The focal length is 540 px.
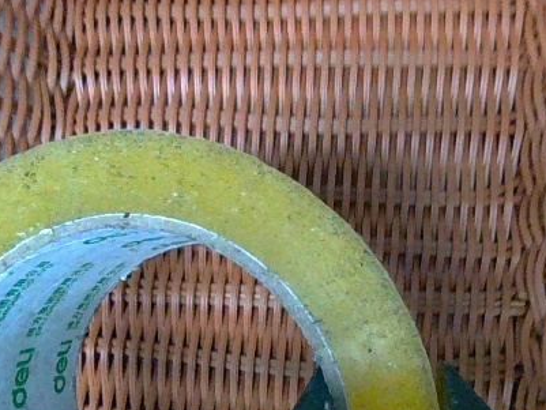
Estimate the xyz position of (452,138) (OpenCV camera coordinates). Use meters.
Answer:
(0.064, -0.024, 0.191)

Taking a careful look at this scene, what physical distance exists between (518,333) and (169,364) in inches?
4.73

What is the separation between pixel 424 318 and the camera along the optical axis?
17.8 cm

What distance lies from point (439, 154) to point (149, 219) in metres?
0.129

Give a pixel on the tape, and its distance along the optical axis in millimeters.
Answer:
(158, 184), 89 millimeters

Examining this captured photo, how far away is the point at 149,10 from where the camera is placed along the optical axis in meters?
0.217

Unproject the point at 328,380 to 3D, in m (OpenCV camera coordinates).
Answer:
(0.009, 0.028, 0.083)

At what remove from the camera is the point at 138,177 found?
0.089 m

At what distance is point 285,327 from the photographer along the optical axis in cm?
18.4

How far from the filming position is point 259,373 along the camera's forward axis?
7.19 inches

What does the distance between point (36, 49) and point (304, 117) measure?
0.328ft

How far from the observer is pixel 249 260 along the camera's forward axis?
3.40 inches

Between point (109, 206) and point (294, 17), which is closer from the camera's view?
point (109, 206)

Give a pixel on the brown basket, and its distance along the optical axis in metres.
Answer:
[297, 60], 0.203 metres

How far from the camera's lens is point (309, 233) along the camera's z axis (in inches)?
3.34

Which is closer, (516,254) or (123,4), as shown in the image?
(516,254)

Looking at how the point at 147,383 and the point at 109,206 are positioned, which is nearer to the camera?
the point at 109,206

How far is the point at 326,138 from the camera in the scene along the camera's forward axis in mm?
195

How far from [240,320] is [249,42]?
10.2cm
